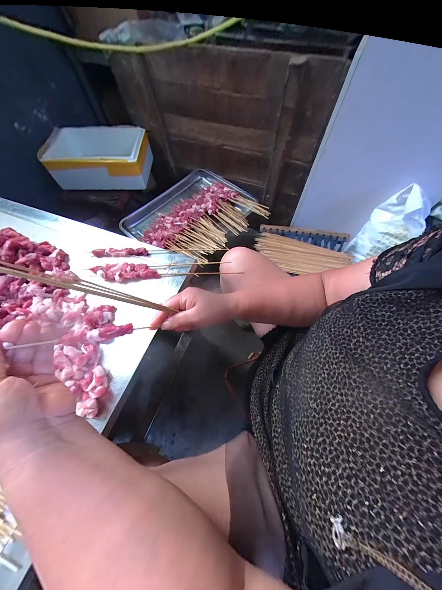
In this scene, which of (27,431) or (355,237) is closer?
(27,431)

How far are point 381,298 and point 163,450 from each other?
808mm

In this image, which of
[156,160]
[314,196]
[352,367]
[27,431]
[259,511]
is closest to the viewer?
[27,431]

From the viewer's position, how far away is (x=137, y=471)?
0.180 meters

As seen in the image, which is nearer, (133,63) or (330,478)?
(330,478)

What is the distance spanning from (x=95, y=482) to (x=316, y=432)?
199 millimetres

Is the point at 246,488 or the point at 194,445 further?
the point at 194,445

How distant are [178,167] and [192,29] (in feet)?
1.537

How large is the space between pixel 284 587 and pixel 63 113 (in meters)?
1.474

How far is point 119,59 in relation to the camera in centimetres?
56.7

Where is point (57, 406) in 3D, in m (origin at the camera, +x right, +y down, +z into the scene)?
(-0.156, 0.107, 0.185)

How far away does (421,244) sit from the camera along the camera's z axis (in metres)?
0.216

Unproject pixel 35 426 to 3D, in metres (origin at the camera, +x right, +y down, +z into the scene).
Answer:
(-0.154, 0.110, 0.161)

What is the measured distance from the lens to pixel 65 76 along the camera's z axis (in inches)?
28.45

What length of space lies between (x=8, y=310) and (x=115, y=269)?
0.166 metres

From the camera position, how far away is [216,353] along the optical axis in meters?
0.813

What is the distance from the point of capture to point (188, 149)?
848 millimetres

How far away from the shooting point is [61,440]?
0.167 m

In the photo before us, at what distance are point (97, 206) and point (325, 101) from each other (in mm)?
864

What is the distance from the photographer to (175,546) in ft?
0.473

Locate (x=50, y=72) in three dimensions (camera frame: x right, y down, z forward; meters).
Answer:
(-0.625, -0.816, 0.711)

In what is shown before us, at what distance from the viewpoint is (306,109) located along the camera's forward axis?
2.015ft

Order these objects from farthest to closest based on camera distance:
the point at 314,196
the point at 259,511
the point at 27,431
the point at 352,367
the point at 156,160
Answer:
the point at 156,160, the point at 314,196, the point at 259,511, the point at 352,367, the point at 27,431
